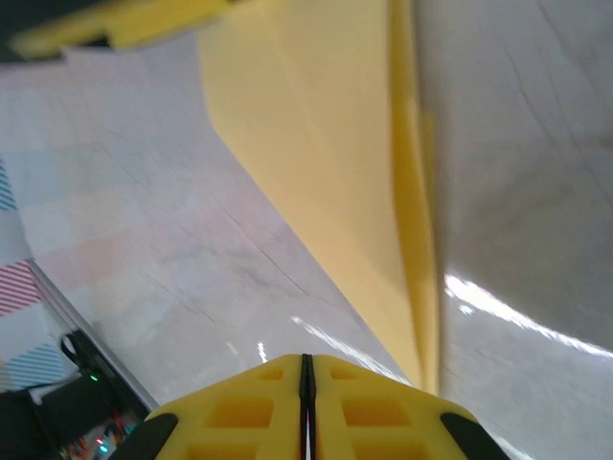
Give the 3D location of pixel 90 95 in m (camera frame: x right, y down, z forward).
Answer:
(-0.135, -0.087, 0.238)

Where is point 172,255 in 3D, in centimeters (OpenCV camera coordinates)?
(-7.8, 1.4, 22.6)

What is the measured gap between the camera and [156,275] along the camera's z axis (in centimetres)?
25.4

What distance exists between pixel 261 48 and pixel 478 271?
0.326 feet

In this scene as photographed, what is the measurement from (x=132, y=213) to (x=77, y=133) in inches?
3.33

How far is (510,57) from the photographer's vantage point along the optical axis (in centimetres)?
8.0

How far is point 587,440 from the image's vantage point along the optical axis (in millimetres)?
94

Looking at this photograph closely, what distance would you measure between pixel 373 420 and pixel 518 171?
6.4 centimetres

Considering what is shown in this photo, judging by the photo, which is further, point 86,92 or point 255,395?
point 86,92

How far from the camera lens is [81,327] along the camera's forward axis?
0.484 m

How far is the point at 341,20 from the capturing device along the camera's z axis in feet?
0.343

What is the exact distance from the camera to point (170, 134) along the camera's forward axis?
0.186 metres

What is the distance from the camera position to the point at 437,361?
4.65 inches

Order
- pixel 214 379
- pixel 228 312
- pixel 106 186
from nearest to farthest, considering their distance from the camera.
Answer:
pixel 228 312, pixel 214 379, pixel 106 186

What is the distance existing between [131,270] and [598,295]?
0.920ft

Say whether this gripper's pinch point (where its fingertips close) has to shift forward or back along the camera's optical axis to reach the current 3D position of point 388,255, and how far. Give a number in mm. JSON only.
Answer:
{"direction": "forward", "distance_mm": 26}

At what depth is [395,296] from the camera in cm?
12.2

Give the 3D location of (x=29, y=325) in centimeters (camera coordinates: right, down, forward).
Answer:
(-47.8, 16.5, 65.3)

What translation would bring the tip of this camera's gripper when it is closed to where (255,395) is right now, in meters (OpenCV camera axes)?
(-0.010, -0.005, -0.023)

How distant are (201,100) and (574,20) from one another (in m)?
0.130

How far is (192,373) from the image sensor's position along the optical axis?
0.263 meters

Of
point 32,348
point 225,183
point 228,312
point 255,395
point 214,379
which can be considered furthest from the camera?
point 32,348

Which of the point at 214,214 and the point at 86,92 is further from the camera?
the point at 86,92

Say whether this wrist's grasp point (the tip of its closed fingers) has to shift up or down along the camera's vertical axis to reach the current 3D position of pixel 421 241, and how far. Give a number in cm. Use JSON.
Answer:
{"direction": "up", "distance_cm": 3.2}

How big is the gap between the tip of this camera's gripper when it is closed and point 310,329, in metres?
0.065

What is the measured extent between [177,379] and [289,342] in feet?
0.530

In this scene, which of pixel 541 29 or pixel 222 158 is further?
pixel 222 158
